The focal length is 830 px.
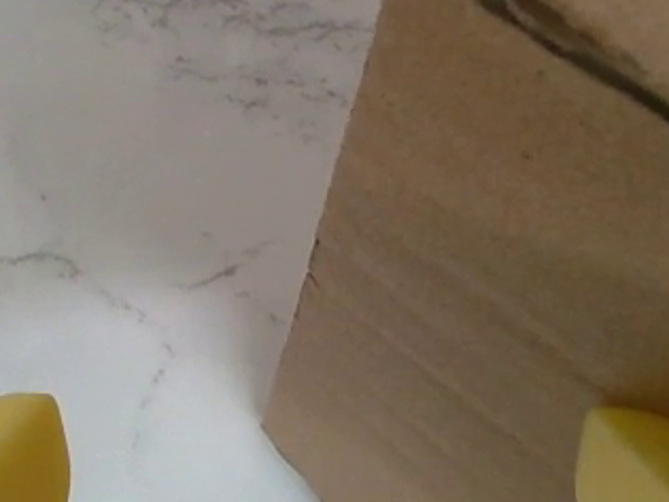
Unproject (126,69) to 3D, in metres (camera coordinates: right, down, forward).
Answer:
(-0.053, -0.046, 0.207)

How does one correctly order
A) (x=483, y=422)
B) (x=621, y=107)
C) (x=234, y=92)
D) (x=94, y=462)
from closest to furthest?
(x=621, y=107), (x=483, y=422), (x=94, y=462), (x=234, y=92)

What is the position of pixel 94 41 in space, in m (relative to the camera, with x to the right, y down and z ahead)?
(-0.061, -0.053, 0.206)

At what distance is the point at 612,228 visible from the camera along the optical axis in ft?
0.25

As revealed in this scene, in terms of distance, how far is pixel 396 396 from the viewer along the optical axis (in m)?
0.13

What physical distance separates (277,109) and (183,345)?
65 millimetres

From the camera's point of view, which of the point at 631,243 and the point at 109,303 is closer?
the point at 631,243

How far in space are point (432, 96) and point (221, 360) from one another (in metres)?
0.13

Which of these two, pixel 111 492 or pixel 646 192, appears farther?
pixel 111 492

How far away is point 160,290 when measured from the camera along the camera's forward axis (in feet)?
0.66

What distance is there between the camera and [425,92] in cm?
8.3

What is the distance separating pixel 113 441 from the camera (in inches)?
7.65

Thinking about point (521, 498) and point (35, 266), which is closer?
point (521, 498)

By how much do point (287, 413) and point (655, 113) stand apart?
13.0 centimetres

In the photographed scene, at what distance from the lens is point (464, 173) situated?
0.09 meters

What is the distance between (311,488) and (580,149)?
14.6 centimetres

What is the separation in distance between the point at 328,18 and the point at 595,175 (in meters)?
0.16

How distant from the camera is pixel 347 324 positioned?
0.426 ft

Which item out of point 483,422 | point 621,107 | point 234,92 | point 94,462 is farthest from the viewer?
point 234,92

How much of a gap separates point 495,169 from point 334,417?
0.09m

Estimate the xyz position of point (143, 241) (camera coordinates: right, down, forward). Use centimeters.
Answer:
(-4.7, -0.3, 20.3)

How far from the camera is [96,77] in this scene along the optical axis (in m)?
0.20

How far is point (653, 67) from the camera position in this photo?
6.4 cm
